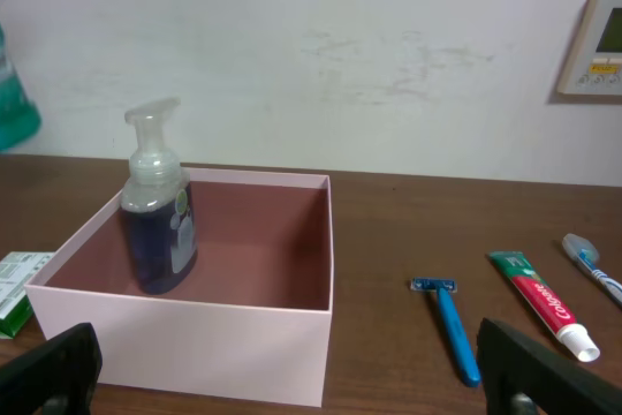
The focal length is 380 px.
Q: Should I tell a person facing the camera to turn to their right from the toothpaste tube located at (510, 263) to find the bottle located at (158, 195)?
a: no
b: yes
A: b
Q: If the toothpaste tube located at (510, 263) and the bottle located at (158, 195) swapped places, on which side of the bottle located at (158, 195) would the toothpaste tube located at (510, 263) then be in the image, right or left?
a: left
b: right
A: a
